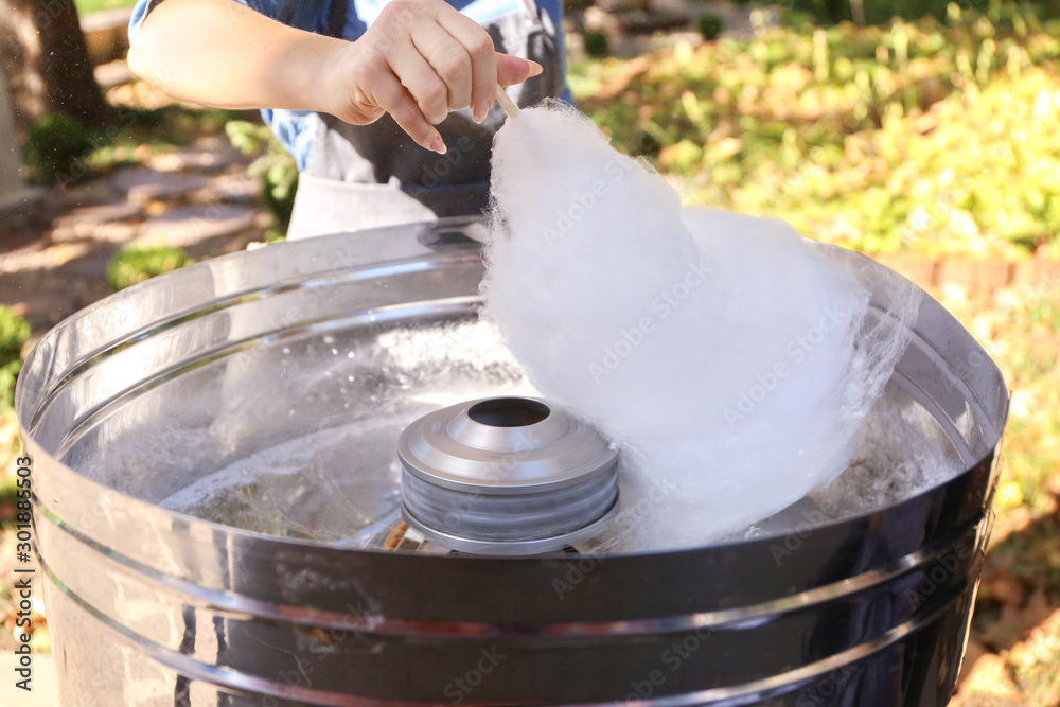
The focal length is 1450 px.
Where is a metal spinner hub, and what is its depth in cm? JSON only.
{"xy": [506, 478], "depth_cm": 89.5}
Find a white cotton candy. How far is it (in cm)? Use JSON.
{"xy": [681, 331], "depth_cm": 90.7}
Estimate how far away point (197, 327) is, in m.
1.11
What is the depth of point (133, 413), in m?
1.07
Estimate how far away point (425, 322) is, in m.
1.26
